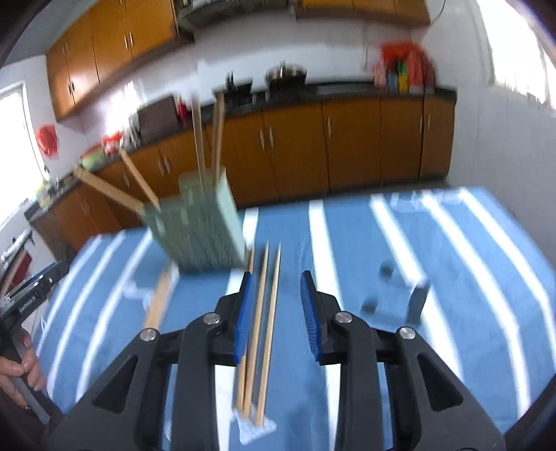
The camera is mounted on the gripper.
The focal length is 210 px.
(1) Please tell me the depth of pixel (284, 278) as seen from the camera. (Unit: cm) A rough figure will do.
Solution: Roughly 31 centimetres.
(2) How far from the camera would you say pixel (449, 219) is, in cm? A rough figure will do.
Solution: Roughly 33 centimetres from the viewpoint.
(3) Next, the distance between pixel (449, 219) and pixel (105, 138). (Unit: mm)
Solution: roughly 2607 millimetres
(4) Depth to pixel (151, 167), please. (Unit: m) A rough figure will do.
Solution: 1.35 metres from the camera.
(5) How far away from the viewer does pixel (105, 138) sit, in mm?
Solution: Roughly 1537 millimetres.
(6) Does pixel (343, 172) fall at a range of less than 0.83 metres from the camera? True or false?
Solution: False
